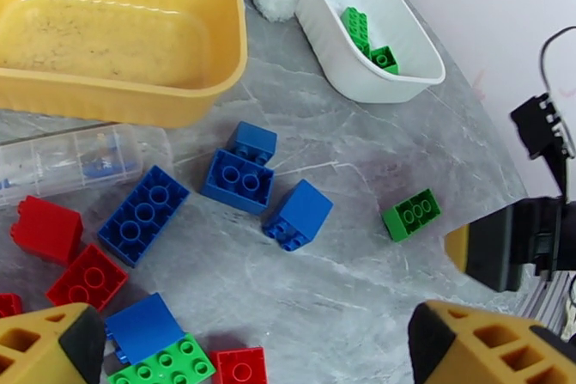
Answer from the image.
### What's the camera depth reading for the red brick seen at column 240, row 374?
7.8 inches

